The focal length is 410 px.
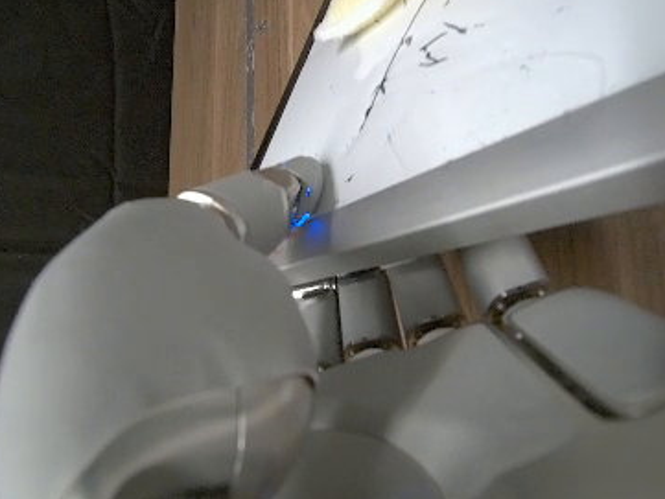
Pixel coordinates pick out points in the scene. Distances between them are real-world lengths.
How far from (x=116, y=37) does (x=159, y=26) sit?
0.264 feet

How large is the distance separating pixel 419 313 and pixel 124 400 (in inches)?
2.96

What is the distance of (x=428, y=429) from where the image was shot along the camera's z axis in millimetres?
66

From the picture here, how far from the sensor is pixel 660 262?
0.555 feet

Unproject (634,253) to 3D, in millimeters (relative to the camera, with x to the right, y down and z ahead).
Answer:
(122, 1, 176)

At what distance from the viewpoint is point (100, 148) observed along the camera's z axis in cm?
58.4

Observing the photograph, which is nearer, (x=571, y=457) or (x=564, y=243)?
(x=571, y=457)

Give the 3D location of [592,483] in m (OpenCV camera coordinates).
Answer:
(0.032, 0.027, 0.054)

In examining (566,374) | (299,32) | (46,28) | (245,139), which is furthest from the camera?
(46,28)

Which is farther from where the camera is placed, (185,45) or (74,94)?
(185,45)

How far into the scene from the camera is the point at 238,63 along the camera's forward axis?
1.564 ft

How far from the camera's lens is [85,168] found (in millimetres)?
565

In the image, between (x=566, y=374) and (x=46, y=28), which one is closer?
(x=566, y=374)

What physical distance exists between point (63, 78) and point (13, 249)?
24.2cm

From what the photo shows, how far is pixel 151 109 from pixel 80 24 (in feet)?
0.49

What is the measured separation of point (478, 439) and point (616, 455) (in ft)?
0.05

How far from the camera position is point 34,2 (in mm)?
561

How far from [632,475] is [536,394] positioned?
1.5 centimetres

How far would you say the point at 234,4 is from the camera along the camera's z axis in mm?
498

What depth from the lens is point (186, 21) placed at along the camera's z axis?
0.64 meters

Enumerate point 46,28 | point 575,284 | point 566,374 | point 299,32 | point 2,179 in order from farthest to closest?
point 46,28 > point 2,179 > point 299,32 > point 575,284 > point 566,374

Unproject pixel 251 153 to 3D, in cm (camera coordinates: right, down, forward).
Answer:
(-8.9, -9.5, 43.4)

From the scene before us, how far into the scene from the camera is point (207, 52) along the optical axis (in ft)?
1.83
